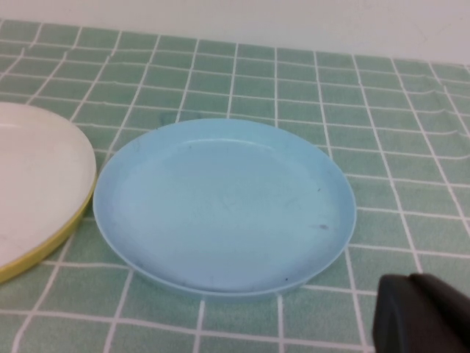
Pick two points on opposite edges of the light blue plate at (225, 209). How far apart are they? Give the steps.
Physical span ≈ 18.6 cm
Edge pixels: (96, 186), (352, 233)
Span in the image = √((352 - 96)² + (233 - 186)²) = 260 px
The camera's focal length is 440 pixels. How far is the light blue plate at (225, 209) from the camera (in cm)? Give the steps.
Distance from the camera = focal length · physical span / span in the image = 440 · 18.6 / 260 = 31.5 cm
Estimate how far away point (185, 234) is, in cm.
31.5
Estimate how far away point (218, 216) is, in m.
0.331
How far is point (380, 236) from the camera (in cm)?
33.4
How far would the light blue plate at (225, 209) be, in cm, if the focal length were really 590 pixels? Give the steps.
Distance from the camera = focal length · physical span / span in the image = 590 · 18.6 / 260 = 42.2 cm
